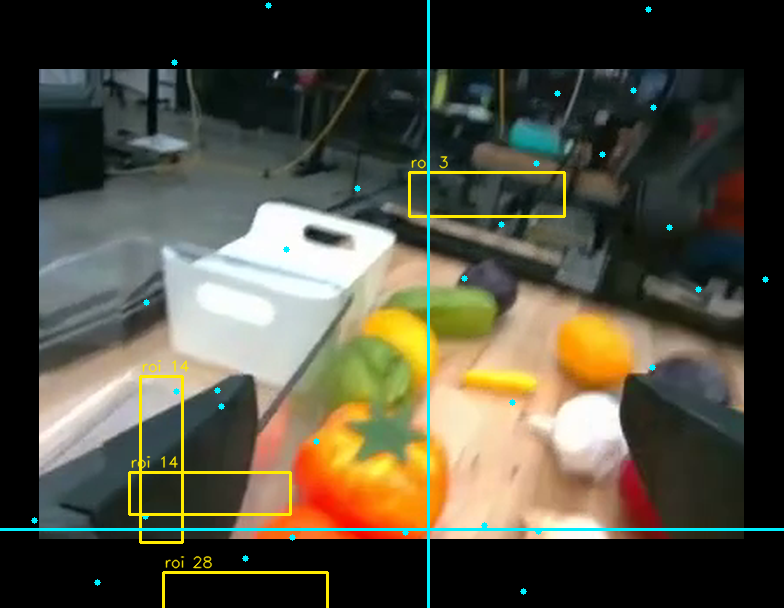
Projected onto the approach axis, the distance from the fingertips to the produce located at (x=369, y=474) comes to thirteen centimetres.
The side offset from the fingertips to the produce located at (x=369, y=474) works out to two centimetres to the left.
